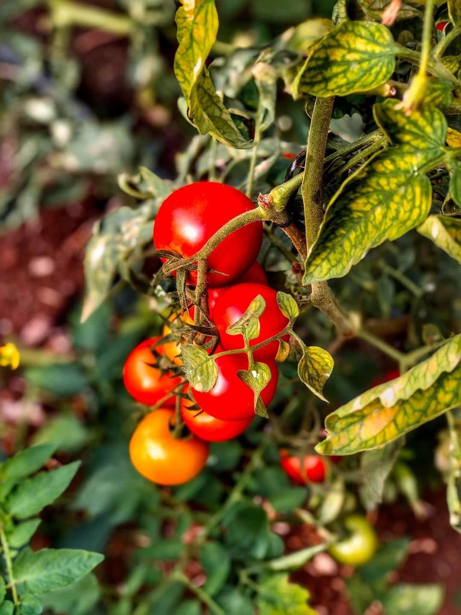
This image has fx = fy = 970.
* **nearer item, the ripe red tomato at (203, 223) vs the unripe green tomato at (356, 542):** ripe red tomato
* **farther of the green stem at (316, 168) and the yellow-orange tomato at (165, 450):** yellow-orange tomato
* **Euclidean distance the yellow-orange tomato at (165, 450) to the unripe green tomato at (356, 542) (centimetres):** 29.8
